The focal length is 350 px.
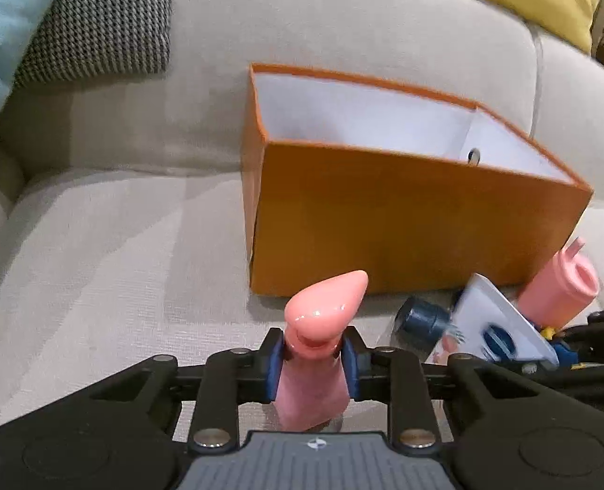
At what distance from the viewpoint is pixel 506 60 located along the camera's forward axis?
368 millimetres

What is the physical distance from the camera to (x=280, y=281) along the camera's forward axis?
0.770 feet

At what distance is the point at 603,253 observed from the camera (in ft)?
1.235

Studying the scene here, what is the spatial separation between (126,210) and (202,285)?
0.114m

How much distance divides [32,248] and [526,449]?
1.130ft

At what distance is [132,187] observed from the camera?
0.317 metres

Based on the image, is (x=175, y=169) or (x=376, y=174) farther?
(x=175, y=169)

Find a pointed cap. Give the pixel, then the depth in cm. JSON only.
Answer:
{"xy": [319, 328], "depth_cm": 11.8}

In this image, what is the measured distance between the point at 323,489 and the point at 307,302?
0.264ft

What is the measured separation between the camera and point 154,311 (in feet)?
0.748

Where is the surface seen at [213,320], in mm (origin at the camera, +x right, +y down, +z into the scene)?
(-61, 52, 233)

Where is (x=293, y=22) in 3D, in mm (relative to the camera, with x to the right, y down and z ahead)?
(-11, -231, 310)

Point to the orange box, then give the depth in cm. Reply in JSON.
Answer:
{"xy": [408, 219], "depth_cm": 21.4}

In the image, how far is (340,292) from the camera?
0.420 ft

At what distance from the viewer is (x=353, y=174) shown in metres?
0.185

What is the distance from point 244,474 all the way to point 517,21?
0.583 metres

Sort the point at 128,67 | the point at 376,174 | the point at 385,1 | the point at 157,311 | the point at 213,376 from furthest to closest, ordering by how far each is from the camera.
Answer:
the point at 385,1, the point at 128,67, the point at 157,311, the point at 376,174, the point at 213,376

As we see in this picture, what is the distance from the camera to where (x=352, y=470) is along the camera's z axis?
0.168ft

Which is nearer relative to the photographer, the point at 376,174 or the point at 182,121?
the point at 376,174
